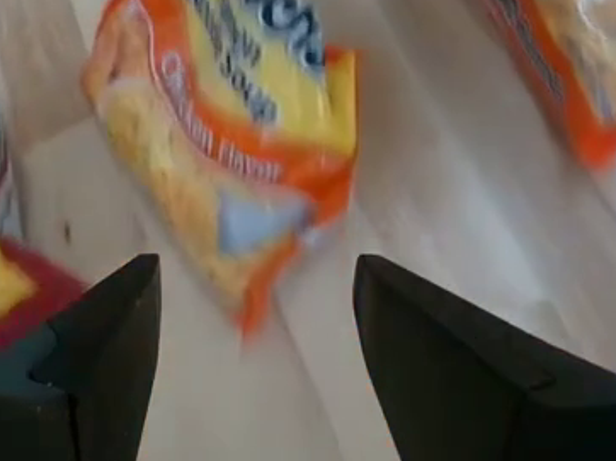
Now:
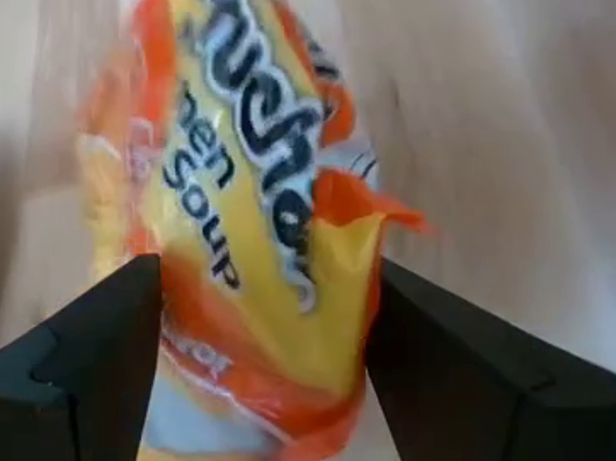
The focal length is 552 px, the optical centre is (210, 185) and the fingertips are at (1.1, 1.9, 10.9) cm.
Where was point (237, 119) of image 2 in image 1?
[260, 20]
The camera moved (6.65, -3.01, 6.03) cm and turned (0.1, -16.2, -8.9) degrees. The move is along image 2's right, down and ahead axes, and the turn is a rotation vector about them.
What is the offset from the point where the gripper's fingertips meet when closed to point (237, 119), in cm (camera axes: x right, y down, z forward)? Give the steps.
Same point in image 1: (260, 20)
Lens distortion: small
With the camera's turn undone = (260, 20) rotated by (-0.1, 16.2, 8.9) degrees = (453, 32)
Parallax in x = 453 − 237 = 216 px
Pixels from centre = 453 − 210 = 243 px
Depth = (focal length × move right − pixels from centre × move ahead) / parallax = (552 × 6.65 − 243 × 6.03) / 216 = (3670.8 − 1465.29) / 216 = 2205.51 / 216 = 10.2 cm
Right of the camera = (x − centre x) × depth / focal length = (237 − 210) × 10.2 / 552 = 0.5 cm
Down from the camera = (y − centre y) × depth / focal length = (119 − 185) × 10.2 / 552 = -1.2 cm
Offset = (right, down, depth) − fingertips = (0.5, -1.2, 10.2) − (1.1, 1.9, 10.9) = (-0.6, -3.1, -0.7) cm
Between the fingers? no
